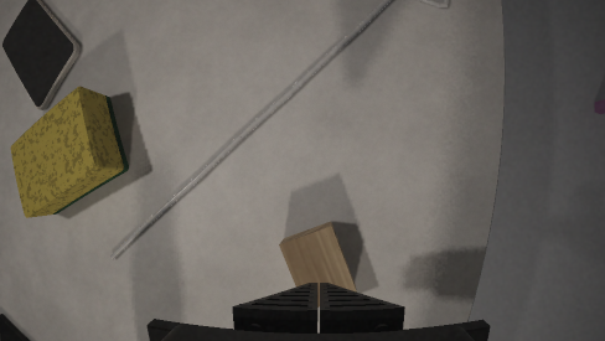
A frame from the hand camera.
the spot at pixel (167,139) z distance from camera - 0.217 m
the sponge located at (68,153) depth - 0.182 m
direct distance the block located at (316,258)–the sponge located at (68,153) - 0.188 m
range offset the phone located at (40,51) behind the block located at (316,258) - 0.040 m
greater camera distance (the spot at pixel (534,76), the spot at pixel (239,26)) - the spot at pixel (534,76)
